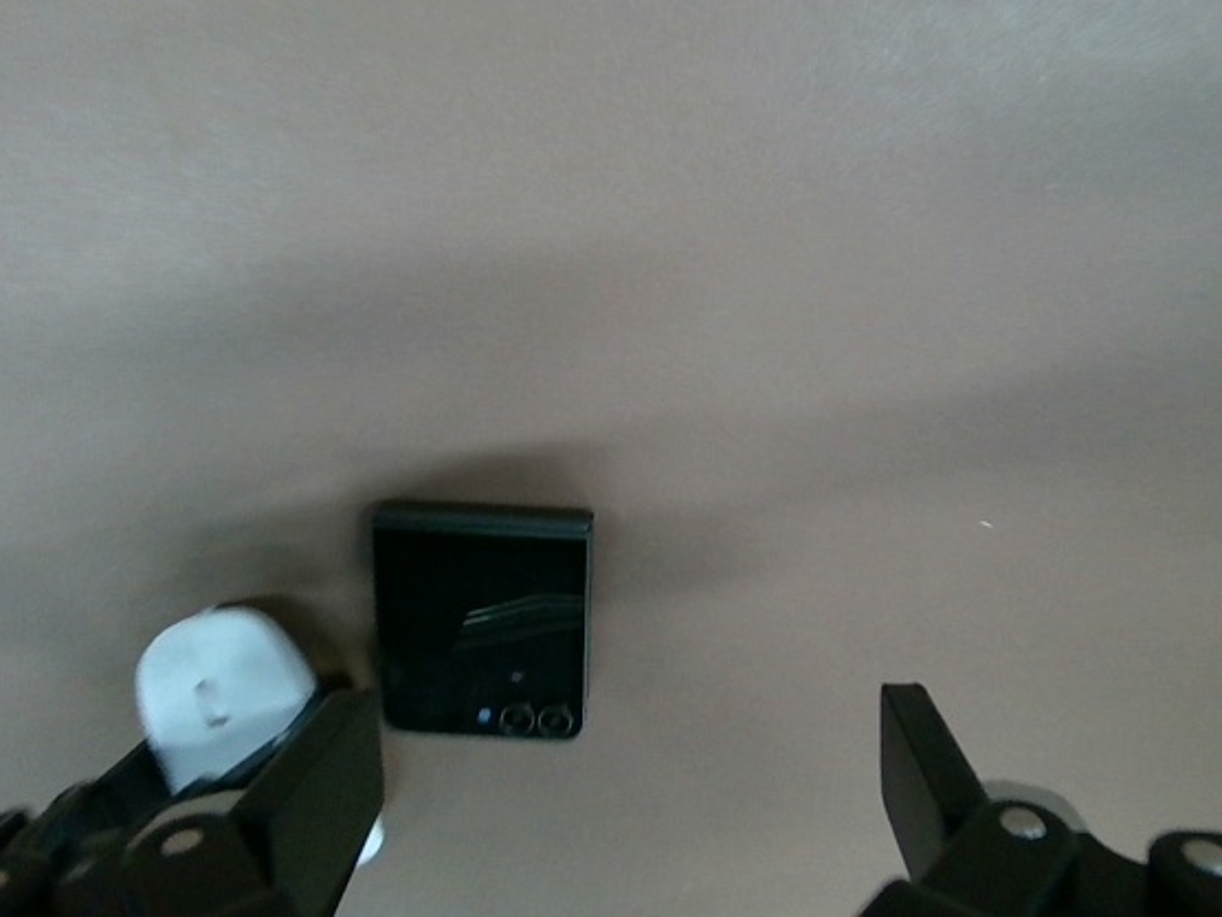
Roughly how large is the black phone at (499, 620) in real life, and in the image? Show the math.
Physical span ≈ 7.0 cm
Edges: (377, 616), (588, 624)
Span in the image = sqrt((588 - 377)^2 + (624 - 616)^2) = 211 px
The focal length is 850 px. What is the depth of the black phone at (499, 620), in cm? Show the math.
Distance = focal length * physical span / span in the image = 850 * 7.0 / 211 = 28.2 cm
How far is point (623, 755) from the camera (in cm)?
31.4
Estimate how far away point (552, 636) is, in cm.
28.3
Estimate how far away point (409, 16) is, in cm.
24.6
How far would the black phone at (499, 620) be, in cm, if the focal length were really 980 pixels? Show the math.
Distance = focal length * physical span / span in the image = 980 * 7.0 / 211 = 32.5 cm
